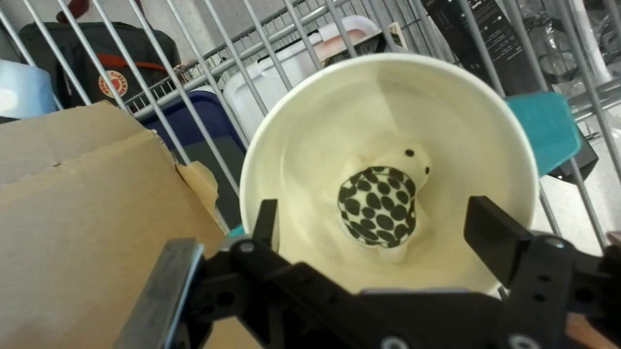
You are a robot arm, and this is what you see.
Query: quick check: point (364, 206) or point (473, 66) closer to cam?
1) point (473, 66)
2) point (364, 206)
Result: 2)
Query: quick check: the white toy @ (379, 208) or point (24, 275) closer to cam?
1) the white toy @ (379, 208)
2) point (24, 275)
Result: 2)
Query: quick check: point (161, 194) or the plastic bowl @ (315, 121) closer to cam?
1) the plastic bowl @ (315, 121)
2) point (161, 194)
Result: 1)
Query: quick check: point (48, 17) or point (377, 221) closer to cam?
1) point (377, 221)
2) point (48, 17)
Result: 1)
